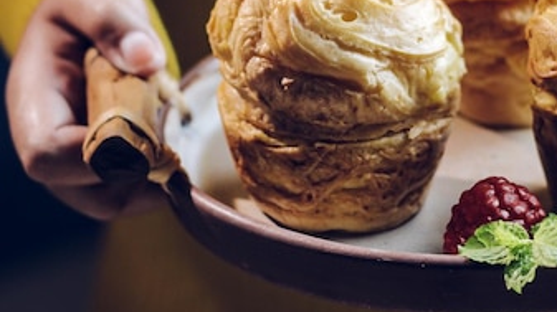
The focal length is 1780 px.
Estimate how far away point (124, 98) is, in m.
0.530
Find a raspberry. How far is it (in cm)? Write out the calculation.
Location: (490, 210)
Opposite edges: (445, 230), (533, 193)
Span in the image = √((533 - 445)² + (230 - 193)²) = 95 px
Actual span ≈ 2.7 cm
Depth = focal length · actual span / span in the image = 1780 · 2.7 / 95 = 50.6 cm
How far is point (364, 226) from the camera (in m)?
0.529
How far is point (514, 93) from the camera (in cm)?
58.8
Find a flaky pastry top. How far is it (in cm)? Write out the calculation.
Location: (338, 28)
Opposite edges: (215, 5), (460, 52)
Span in the image = √((460 - 215)² + (52 - 5)²) = 249 px
Actual span ≈ 7.3 cm
Depth = focal length · actual span / span in the image = 1780 · 7.3 / 249 = 52.2 cm
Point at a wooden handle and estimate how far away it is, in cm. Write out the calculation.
Location: (124, 126)
Opposite edges: (95, 48), (142, 179)
Span in the image = √((142 - 95)² + (179 - 48)²) = 139 px
Actual span ≈ 4.0 cm
Depth = focal length · actual span / span in the image = 1780 · 4.0 / 139 = 51.2 cm
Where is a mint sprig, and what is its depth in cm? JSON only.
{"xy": [541, 243], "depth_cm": 48.0}
